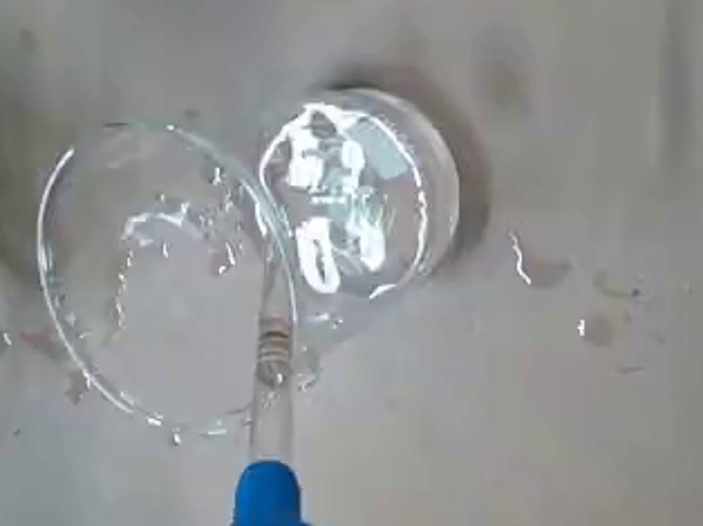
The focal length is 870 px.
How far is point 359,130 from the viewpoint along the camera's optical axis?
1.002 ft

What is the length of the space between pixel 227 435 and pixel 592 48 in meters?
0.239

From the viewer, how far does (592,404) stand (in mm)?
316

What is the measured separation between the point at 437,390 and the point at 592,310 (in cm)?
7.3

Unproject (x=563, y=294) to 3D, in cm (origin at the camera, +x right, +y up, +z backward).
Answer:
(7.6, -1.1, -31.0)

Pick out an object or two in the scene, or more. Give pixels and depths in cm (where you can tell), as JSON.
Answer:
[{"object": "pipette", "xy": [278, 480], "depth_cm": 15.9}, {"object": "beaker", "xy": [175, 301]}]

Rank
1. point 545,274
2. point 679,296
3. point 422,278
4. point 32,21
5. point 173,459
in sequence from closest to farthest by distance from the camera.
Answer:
point 679,296 < point 545,274 < point 422,278 < point 32,21 < point 173,459

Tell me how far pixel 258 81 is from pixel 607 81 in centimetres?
13.6

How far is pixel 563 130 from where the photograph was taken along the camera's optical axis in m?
0.295

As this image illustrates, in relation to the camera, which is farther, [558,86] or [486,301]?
[486,301]

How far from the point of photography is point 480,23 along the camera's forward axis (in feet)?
0.979

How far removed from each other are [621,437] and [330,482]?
13.3 centimetres

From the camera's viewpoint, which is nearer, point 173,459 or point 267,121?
point 267,121

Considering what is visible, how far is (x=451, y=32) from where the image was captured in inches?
11.99

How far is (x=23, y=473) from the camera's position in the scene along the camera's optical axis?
0.491m

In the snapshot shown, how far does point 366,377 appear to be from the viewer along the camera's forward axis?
0.361 m

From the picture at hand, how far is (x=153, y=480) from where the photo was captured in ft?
1.444

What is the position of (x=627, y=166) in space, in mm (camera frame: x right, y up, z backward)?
(92, 32, -288)
